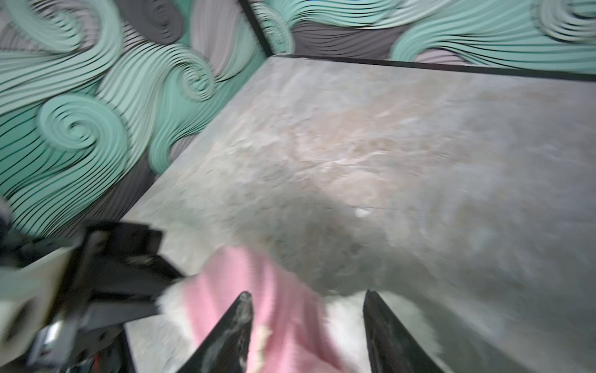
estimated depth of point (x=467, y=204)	28 centimeters
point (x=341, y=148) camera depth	40 centimeters
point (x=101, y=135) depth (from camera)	53 centimeters
